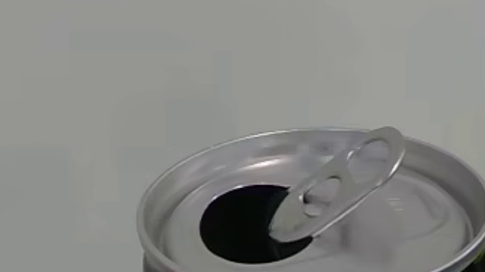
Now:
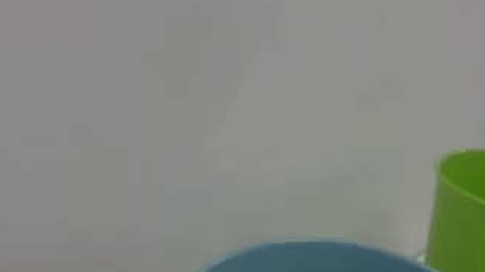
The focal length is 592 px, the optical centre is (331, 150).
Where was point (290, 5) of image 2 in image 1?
[382, 49]
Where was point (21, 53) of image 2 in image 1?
out of view
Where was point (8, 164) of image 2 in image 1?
out of view
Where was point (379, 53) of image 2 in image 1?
out of view
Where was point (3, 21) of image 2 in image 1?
out of view
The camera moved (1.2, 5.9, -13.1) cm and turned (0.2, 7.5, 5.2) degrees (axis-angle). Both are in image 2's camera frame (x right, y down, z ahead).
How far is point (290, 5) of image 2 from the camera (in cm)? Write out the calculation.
In image 1: (382, 49)
Lens distortion: small
Without the rotation = (382, 49) rotated by (-0.2, -7.5, -5.2) degrees = (295, 51)
Parallax in y = 51 - 5 = 46 px
Pixels from centre = 51 - 150 = -99 px
Depth = (focal length * move down - pixels from centre * move ahead) / parallax = (592 * 5.9 - (-99) * (-13.1)) / 46 = (3492.8 - 1296.9) / 46 = 2195.9 / 46 = 47.7 cm
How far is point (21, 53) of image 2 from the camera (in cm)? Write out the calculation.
In image 1: out of view, so can't triangulate
Depth: about 33.2 cm
